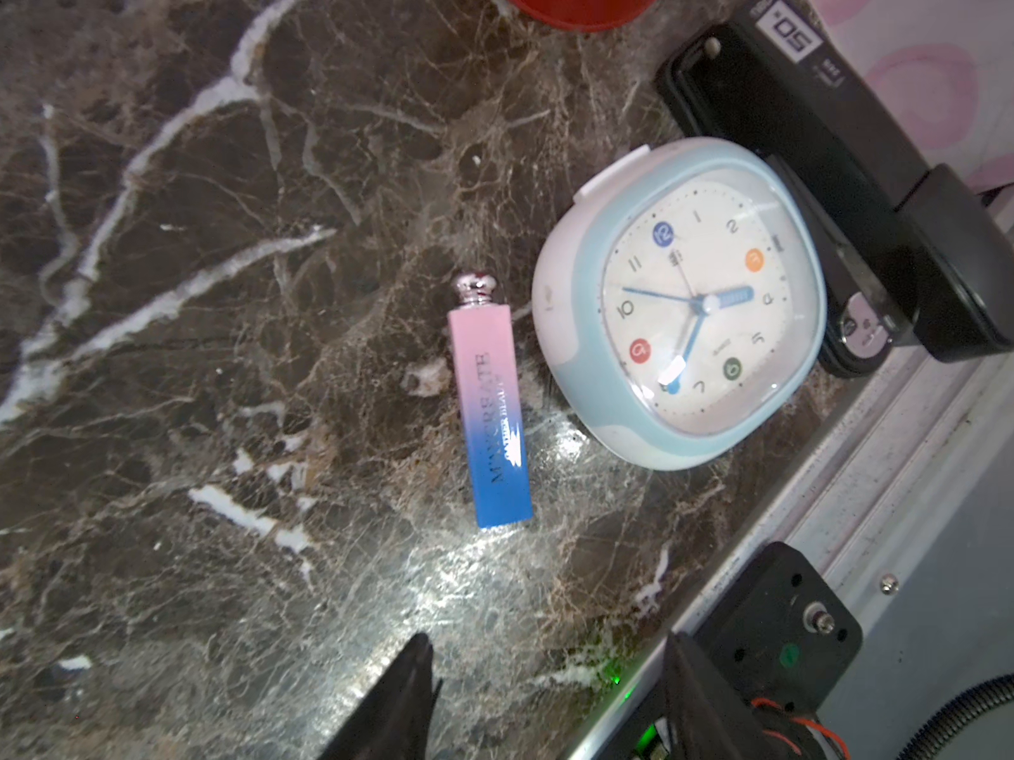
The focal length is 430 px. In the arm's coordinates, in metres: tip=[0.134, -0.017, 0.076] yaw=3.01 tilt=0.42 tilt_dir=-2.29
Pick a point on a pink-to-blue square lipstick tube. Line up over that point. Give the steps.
Pink-to-blue square lipstick tube: at (482, 334)
Going straight down, the gripper lands at: (512, 521)
Error right in the picture ~ -0.009 m
Error up in the picture ~ 0.059 m
Picture right, in the arm's axes = (cos(yaw), sin(yaw)) = (cos(3.01), sin(3.01)) = (-0.991, 0.131)
Picture up, in the arm's axes = (-sin(yaw), cos(yaw)) = (-0.131, -0.991)
Move = error right * picture right + error up * picture up = -0.009 * (-0.991, 0.131) + 0.059 * (-0.131, -0.991) = (0.001, -0.060) m
Goal = tip + move = (0.134, -0.017) + (0.001, -0.060) = (0.135, -0.077) m
Distance to move = sqrt(0.001**2 + (-0.060)**2) = 0.060 m
Lined up to begin with (within 0.02 m)? 0.060 >= 0.02, so no
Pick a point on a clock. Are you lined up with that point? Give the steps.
Clock: at (680, 302)
Going straight down, the gripper lands at: (512, 521)
Error right in the picture ~ 0.058 m
Error up in the picture ~ 0.069 m
Picture right, in the arm's axes = (cos(yaw), sin(yaw)) = (cos(3.01), sin(3.01)) = (-0.991, 0.131)
Picture up, in the arm's axes = (-sin(yaw), cos(yaw)) = (-0.131, -0.991)
Move = error right * picture right + error up * picture up = 0.058 * (-0.991, 0.131) + 0.069 * (-0.131, -0.991) = (-0.067, -0.061) m
Goal = tip + move = (0.134, -0.017) + (-0.067, -0.061) = (0.067, -0.078) m
Distance to move = sqrt((-0.067)**2 + (-0.061)**2) = 0.091 m
Lined up (within 0.02 m)? 0.091 >= 0.02, so no
